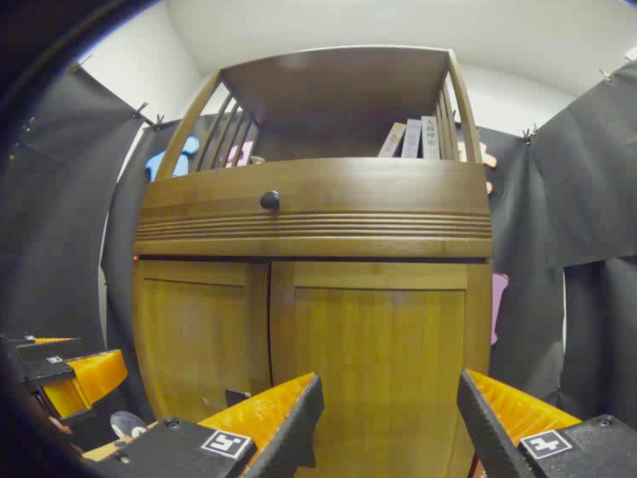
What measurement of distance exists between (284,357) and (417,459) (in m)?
0.253

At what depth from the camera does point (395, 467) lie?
0.794ft

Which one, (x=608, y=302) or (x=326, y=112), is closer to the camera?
(x=608, y=302)

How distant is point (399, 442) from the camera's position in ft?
0.830

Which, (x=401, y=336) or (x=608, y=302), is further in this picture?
(x=608, y=302)

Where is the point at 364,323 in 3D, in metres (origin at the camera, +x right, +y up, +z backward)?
(0.052, -0.115, -0.307)

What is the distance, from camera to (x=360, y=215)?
0.346 metres

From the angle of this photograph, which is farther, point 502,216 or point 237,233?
point 502,216

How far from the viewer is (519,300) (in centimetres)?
79.9

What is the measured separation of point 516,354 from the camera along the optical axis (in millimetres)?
715

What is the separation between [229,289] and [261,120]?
0.759 metres

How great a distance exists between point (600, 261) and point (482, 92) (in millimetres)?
1415

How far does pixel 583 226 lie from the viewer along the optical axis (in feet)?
1.935

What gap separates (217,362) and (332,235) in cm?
26.5

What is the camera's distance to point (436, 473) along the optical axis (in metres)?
0.222

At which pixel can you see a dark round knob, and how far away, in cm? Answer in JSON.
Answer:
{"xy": [269, 200], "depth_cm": 36.6}

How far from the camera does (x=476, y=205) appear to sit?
31.4cm

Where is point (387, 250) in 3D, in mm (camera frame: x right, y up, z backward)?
(82, -15, -319)
